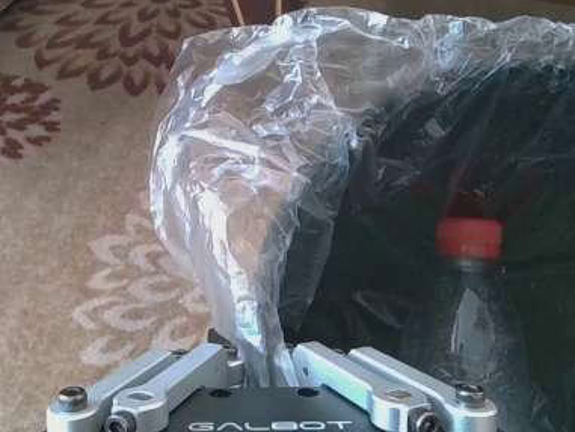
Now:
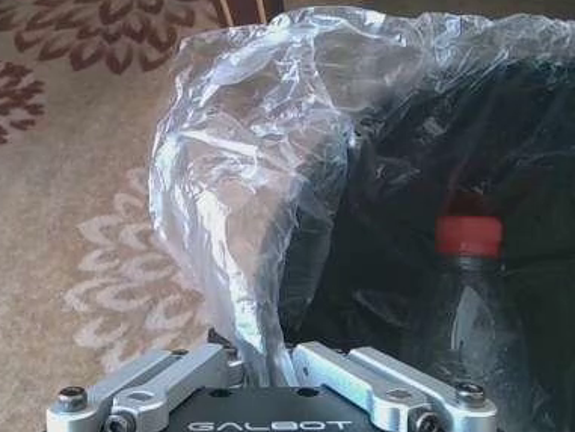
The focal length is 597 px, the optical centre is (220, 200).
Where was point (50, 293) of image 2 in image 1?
[58, 309]
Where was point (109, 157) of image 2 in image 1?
[122, 177]
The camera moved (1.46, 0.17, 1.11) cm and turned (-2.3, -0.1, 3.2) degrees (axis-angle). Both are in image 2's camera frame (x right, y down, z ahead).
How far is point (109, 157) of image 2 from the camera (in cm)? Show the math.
In image 1: (122, 177)
Lens distortion: small
With the camera's turn undone = (122, 177) rotated by (2.3, 0.1, -3.2) degrees = (121, 158)
Parallax in x = 121 - 109 = 12 px
Pixels from centre = 121 - 220 = -99 px
Depth = (focal length * move right - pixels from centre * move ahead) / parallax = (597 * 1.46 - (-99) * 1.11) / 12 = (871.62 - (-109.89)) / 12 = 981.51 / 12 = 81.8 cm
